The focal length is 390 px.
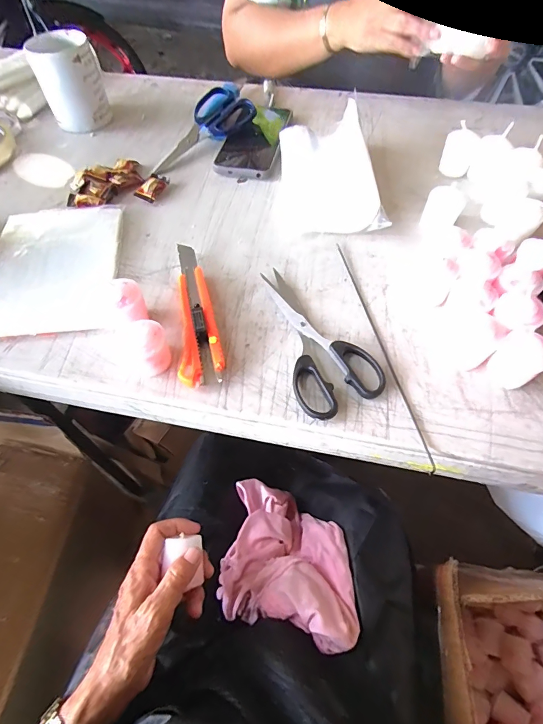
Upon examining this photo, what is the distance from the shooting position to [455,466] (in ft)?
1.079

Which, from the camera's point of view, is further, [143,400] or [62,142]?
[62,142]

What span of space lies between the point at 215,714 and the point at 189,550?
0.388 feet

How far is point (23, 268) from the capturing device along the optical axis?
41.7cm

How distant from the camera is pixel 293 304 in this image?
392mm

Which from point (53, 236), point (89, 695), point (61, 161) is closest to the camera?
point (89, 695)

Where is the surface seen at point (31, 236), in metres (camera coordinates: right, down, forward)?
(-0.269, -0.140, 0.438)

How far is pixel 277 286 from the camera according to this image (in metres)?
0.405

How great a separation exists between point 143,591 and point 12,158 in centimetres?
56.4

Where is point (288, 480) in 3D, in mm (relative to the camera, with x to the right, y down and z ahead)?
(22, 155, 513)

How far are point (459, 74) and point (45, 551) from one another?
958 millimetres

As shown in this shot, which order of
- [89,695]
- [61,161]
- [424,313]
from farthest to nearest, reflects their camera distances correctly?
[61,161] → [424,313] → [89,695]

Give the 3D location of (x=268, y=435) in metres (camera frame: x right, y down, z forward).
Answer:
(-0.002, 0.066, 0.357)

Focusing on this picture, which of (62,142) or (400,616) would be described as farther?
(62,142)

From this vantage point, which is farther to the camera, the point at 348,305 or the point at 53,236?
the point at 53,236

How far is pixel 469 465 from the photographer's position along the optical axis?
324 mm

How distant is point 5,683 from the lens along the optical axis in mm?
443

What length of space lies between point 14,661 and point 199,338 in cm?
44.6

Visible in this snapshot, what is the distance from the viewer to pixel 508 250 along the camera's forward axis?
37.9 centimetres

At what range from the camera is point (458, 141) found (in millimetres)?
482

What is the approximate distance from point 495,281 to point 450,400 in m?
0.123

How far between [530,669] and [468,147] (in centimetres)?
71.2

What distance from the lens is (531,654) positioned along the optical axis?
22.84 inches
